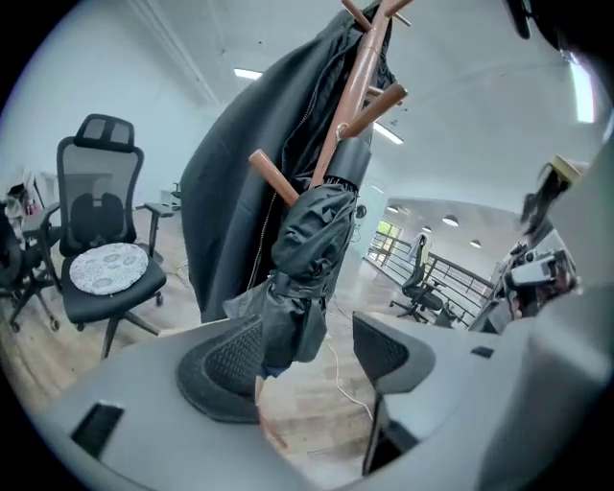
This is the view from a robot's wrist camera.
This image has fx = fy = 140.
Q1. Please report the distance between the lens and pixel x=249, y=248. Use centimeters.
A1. 21.9

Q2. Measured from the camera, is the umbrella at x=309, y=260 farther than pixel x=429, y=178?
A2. Nope.

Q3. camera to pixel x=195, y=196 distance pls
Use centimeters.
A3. 19.5

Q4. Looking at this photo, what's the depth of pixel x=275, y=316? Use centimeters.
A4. 13.4

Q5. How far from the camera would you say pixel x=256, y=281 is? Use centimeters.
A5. 23.2

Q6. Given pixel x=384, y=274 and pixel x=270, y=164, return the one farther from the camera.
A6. pixel x=384, y=274

